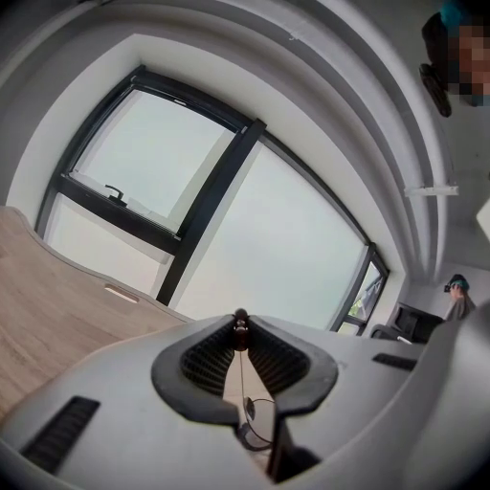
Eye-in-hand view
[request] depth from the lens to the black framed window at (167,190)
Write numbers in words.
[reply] seven hundred thirty-one millimetres
